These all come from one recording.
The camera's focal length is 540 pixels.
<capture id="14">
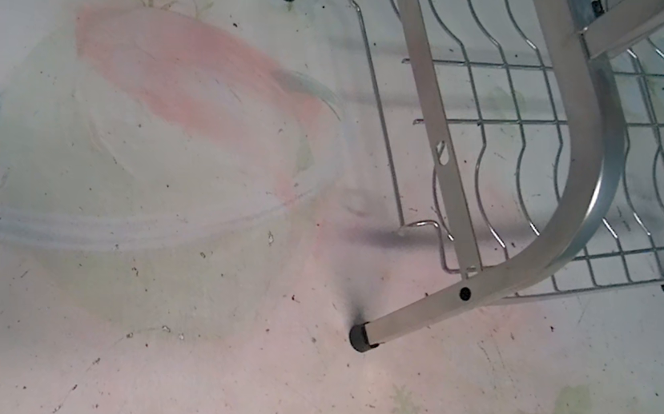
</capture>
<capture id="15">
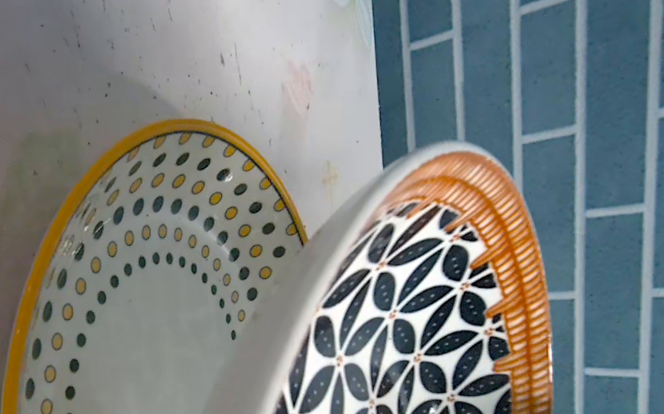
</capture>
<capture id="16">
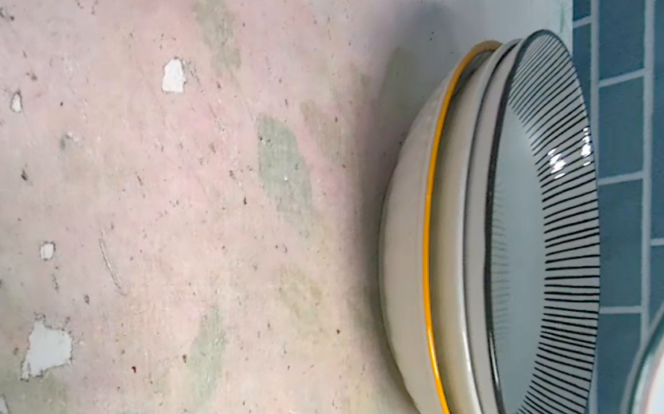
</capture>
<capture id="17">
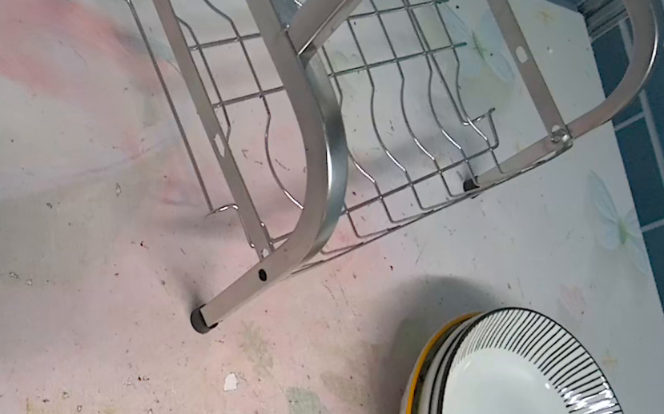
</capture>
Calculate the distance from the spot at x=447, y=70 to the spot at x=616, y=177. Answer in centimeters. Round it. Approx. 26 centimetres
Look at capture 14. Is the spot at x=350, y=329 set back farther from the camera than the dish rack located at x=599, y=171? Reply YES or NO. YES
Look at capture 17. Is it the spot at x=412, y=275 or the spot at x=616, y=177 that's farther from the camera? The spot at x=616, y=177
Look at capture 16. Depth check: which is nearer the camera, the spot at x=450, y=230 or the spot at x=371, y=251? The spot at x=450, y=230
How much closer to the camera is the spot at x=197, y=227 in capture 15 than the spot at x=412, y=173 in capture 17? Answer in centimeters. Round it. 28 centimetres
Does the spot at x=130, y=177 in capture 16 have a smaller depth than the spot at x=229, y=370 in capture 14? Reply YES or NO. YES
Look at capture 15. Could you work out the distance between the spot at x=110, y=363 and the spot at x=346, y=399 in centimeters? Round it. Approx. 9 centimetres
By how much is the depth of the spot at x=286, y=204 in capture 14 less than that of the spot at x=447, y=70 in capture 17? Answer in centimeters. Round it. 25 centimetres
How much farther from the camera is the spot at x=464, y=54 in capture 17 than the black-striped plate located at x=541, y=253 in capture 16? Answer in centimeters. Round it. 23 centimetres
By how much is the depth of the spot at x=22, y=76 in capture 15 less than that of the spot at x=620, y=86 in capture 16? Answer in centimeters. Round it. 52 centimetres
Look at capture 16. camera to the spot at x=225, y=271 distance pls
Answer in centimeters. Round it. Approx. 19 centimetres
